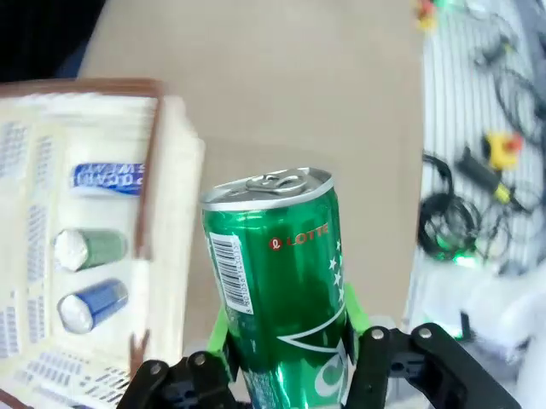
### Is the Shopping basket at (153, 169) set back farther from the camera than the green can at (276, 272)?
yes

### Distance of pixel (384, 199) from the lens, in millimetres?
Approximately 467 mm.

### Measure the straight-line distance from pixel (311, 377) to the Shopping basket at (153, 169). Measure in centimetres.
Best guess: 19.9 cm.

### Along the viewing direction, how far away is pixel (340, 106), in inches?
I'd say 18.3 in.

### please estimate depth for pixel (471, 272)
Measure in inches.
Around 19.4 in.

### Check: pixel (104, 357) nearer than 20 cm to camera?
no

